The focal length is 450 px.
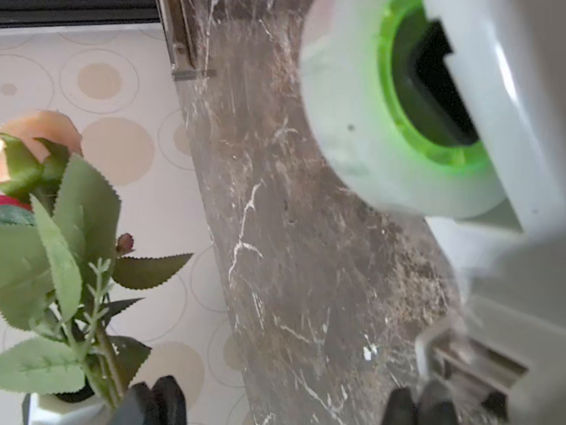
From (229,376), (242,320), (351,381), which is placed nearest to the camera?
(351,381)

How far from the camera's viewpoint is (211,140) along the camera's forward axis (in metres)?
0.58

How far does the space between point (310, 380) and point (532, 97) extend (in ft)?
1.15

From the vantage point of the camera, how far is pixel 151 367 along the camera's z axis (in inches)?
30.65

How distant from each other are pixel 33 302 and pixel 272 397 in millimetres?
317

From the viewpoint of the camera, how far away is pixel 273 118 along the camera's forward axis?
1.071 feet

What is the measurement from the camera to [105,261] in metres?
0.25

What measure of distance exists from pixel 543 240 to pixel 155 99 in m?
0.83

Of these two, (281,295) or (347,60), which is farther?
(281,295)

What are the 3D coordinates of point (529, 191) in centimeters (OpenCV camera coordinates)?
(3.9, -0.3, 6.5)

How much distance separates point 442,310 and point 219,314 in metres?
0.66

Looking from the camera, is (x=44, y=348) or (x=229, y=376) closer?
(x=44, y=348)

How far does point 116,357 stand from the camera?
0.832 feet

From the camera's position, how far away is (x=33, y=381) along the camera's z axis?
27.1cm

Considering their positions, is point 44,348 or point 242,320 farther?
point 242,320

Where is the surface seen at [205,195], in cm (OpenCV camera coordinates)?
(-10.0, -2.7, 70.9)

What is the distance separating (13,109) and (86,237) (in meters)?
0.62

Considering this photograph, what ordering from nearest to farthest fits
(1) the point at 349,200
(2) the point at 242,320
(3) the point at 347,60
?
(3) the point at 347,60, (1) the point at 349,200, (2) the point at 242,320

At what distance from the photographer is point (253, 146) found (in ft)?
1.31

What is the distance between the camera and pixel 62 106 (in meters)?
0.81

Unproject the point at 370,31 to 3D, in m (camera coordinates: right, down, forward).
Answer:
(0.015, -0.030, 0.076)

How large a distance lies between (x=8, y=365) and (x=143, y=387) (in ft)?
0.33

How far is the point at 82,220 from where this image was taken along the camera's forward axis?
0.26 m
